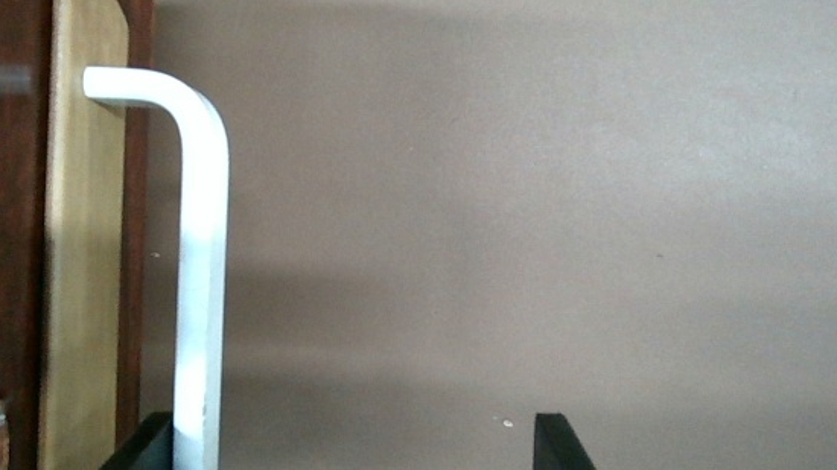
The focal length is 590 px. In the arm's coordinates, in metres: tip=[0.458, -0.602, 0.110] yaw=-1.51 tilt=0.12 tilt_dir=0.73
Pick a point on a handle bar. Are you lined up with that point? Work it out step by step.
Handle bar: pixel (203, 306)
Going straight down, the gripper lands at: (394, 351)
Gap right in the image ≈ -0.032 m
Gap up in the image ≈ 0.042 m
Image right, in the arm's axes = (cos(yaw), sin(yaw)) = (cos(-1.51), sin(-1.51)) = (0.061, -0.998)
Image up, in the arm's axes = (-sin(yaw), cos(yaw)) = (0.998, 0.061)
Move = gap right · image right + gap up · image up = -0.032 · (0.061, -0.998) + 0.042 · (0.998, 0.061) = (0.040, 0.034) m
New position = tip + move = (0.458, -0.602) + (0.040, 0.034) = (0.498, -0.568) m
Length of the move = √(0.040² + 0.034²) = 0.052 m
Lined up (within 0.02 m)? 0.052 ≥ 0.02, so no
